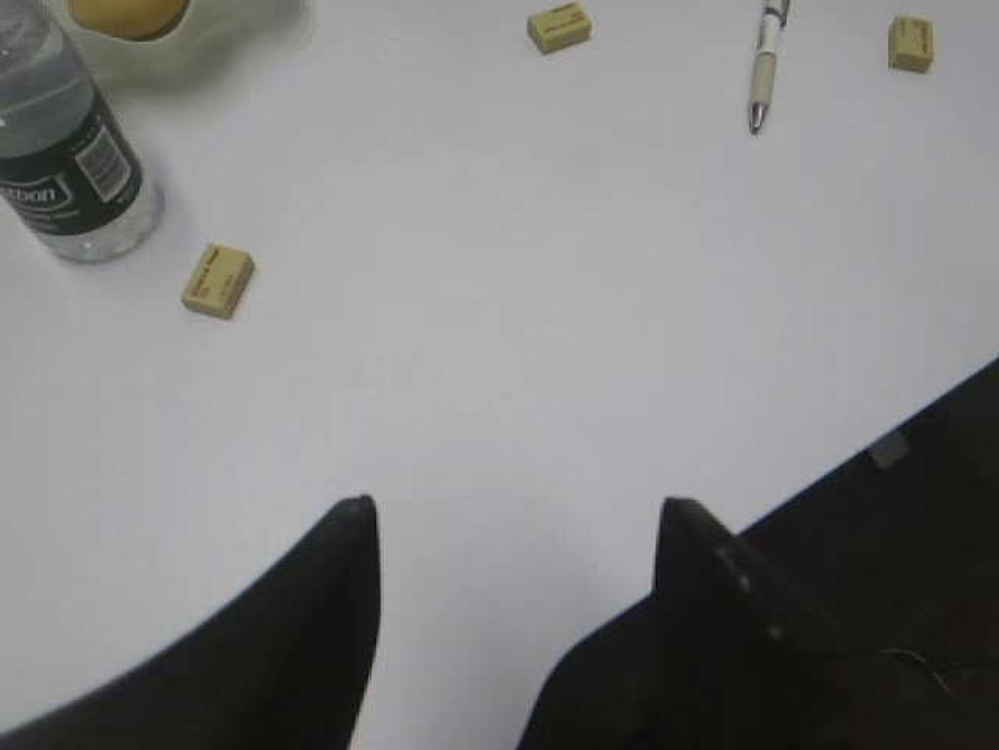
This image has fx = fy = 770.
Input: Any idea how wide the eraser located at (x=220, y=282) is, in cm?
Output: 2.4 cm
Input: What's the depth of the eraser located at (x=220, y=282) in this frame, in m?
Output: That's 0.360 m.
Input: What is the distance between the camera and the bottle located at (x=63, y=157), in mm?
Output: That's 318 mm.
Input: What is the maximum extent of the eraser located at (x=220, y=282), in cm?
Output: 3.4 cm end to end.
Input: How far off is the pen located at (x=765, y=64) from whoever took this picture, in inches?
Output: 17.6 in.
